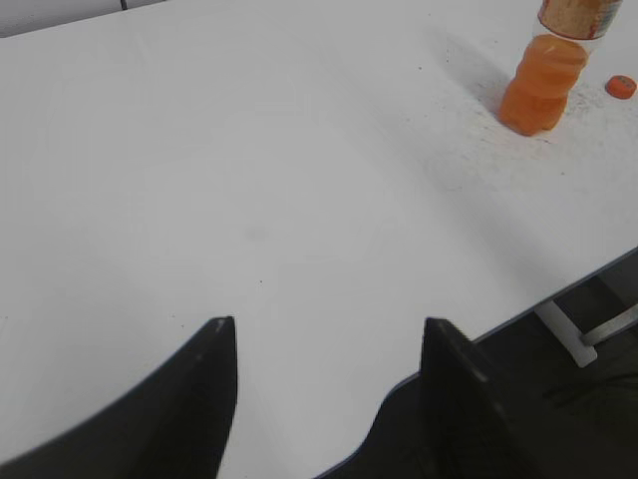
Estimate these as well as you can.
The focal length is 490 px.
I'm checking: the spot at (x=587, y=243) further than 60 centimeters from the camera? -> no
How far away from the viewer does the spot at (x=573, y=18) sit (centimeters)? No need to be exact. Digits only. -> 42
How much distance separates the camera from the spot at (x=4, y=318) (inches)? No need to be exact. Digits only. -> 15
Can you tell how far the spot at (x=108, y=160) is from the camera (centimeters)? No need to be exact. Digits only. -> 47
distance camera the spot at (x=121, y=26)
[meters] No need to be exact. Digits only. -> 0.61
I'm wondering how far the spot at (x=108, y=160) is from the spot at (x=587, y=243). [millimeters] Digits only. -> 441
